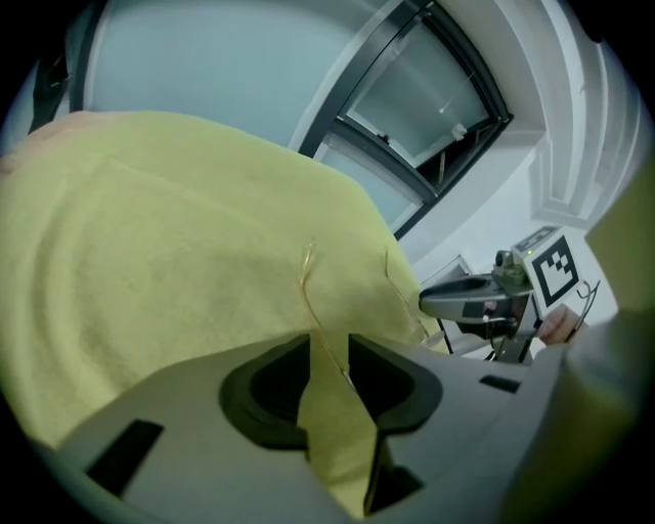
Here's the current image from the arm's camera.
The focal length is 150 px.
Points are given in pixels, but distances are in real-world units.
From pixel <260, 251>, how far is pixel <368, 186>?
87.5 cm.
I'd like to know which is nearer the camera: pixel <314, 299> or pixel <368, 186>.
Pixel <314, 299>.
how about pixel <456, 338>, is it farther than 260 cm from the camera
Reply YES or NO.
NO.
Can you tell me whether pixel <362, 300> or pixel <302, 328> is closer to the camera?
Pixel <302, 328>.
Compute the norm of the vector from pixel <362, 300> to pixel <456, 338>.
179.1 cm.
